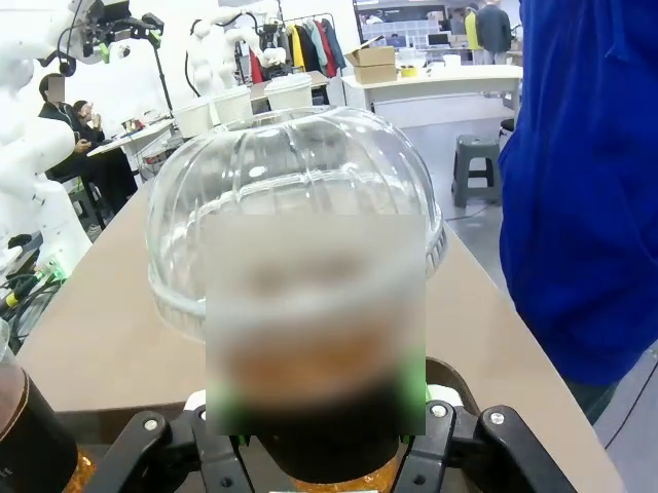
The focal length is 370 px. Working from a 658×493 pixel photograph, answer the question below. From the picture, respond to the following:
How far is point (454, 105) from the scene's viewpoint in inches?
171.77

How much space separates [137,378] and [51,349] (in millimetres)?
172

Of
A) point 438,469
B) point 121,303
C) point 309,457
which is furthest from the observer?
point 121,303

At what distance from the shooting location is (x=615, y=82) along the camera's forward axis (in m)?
0.250

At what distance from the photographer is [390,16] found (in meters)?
4.619

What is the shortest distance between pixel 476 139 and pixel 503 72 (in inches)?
20.23

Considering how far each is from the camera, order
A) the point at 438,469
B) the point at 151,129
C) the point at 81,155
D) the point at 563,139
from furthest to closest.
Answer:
1. the point at 81,155
2. the point at 151,129
3. the point at 563,139
4. the point at 438,469

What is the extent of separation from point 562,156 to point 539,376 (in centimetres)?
22.9

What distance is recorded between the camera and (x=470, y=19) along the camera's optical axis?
4851 mm

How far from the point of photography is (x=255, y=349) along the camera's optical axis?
0.280ft

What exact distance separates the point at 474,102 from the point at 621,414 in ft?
14.535

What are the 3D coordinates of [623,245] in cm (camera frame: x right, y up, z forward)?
(30.0, 1.1, 29.8)

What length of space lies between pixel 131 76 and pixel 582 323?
9.438 ft

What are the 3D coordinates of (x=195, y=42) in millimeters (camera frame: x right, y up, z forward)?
(-859, 1371, 2003)

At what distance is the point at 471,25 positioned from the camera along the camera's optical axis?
4895mm

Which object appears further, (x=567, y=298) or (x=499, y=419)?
(x=567, y=298)

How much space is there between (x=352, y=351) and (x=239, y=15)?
8.675 ft

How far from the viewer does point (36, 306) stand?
739 mm

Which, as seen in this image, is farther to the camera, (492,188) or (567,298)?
(492,188)

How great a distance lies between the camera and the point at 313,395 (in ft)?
0.291

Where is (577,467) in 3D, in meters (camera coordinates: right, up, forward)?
(0.158, -0.135, 0.173)

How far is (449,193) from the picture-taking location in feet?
8.249

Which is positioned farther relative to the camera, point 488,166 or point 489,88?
point 488,166
